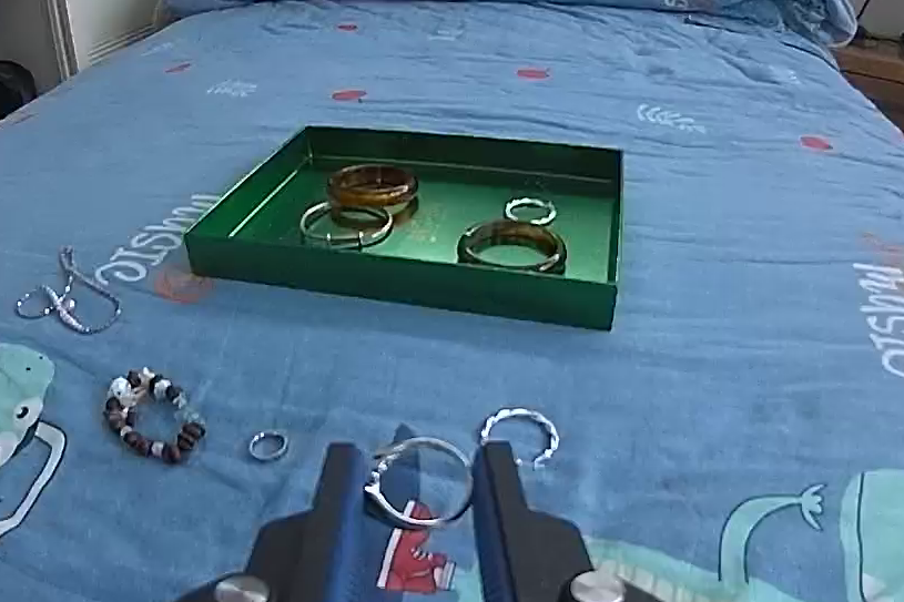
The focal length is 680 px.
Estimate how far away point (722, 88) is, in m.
0.865
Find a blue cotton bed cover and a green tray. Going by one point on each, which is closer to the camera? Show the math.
Blue cotton bed cover: pixel (832, 414), depth ≈ 32.7 cm
Green tray: pixel (487, 163), depth ≈ 60.1 cm
Depths: 32.7 < 60.1
Closer: blue cotton bed cover
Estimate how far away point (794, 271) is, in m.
0.455
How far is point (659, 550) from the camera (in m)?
0.274
